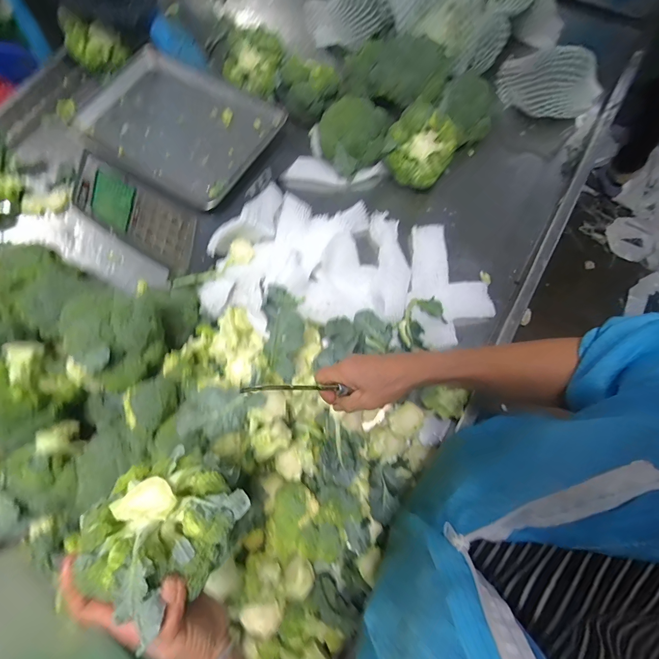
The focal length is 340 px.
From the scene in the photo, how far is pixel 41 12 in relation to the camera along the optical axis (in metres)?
0.744

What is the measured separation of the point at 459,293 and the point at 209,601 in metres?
0.549

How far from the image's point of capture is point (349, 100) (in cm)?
60.3

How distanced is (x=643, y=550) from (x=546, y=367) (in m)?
0.200

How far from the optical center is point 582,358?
1.082ft

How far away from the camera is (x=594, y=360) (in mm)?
313

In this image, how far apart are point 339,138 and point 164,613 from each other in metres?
0.686

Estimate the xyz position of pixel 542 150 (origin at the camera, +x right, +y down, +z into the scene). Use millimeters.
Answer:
(455, -383, 727)

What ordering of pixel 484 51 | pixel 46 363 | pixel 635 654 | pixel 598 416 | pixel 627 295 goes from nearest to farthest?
1. pixel 635 654
2. pixel 598 416
3. pixel 46 363
4. pixel 484 51
5. pixel 627 295

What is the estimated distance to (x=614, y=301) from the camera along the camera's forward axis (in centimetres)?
143.8

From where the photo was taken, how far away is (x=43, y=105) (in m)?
0.717

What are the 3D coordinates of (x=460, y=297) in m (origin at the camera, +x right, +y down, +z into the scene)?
(0.232, -0.057, 0.605)

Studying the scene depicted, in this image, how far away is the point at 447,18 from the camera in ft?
1.908

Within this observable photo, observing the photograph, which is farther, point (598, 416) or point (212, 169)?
point (212, 169)

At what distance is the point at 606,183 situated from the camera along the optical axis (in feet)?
5.097

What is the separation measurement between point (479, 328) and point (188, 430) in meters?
0.514

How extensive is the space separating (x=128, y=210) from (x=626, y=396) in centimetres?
74.1

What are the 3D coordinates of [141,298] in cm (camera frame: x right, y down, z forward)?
(-25.5, -4.2, 46.1)

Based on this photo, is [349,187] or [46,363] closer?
[46,363]

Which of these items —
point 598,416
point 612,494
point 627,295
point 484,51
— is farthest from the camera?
point 627,295

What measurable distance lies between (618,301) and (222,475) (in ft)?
5.704

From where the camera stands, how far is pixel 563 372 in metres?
0.345

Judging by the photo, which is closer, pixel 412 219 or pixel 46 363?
pixel 46 363
